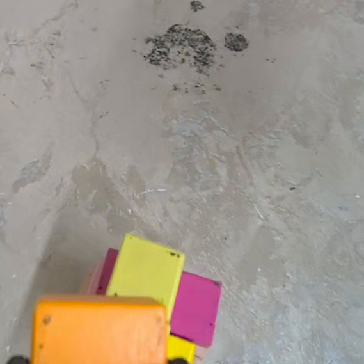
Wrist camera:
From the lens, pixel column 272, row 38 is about 36 cm away.
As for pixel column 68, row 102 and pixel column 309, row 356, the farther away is pixel column 68, row 102.
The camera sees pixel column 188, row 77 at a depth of 34 cm.
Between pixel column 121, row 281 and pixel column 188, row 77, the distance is 19 cm.
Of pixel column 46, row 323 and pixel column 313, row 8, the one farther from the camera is pixel column 313, row 8.
